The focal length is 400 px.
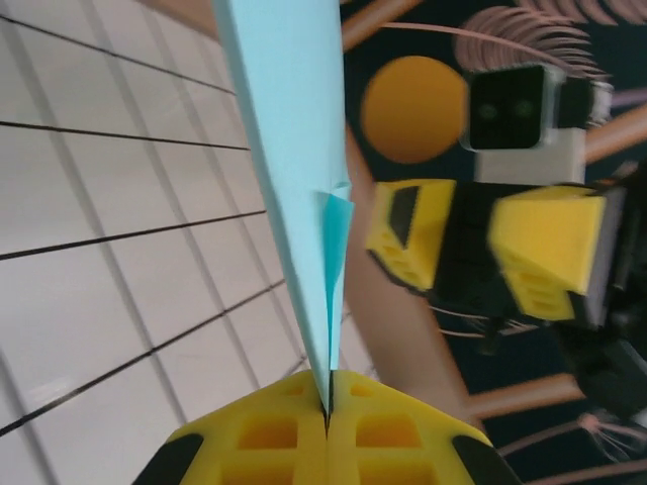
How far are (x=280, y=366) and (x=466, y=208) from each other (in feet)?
1.053

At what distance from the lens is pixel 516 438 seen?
70.0 cm

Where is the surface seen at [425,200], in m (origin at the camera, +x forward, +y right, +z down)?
(0.186, 0.048, -0.021)

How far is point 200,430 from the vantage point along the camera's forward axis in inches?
2.54

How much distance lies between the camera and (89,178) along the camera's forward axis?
13.30 inches

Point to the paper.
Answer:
[287,152]

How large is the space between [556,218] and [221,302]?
0.346 meters

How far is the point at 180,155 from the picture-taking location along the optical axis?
45.6cm

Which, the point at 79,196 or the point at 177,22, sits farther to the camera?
the point at 177,22

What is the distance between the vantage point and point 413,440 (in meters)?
0.066

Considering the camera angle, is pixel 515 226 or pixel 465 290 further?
pixel 465 290

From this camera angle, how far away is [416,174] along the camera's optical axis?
0.698 meters

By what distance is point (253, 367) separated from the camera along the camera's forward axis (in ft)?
1.389

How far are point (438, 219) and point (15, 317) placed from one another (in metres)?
0.263

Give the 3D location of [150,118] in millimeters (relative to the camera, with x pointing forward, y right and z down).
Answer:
(434, -187, -138)

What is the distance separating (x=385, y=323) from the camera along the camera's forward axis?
75.4 centimetres

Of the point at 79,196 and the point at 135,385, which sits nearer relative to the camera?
the point at 135,385

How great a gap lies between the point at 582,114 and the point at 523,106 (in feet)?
0.092
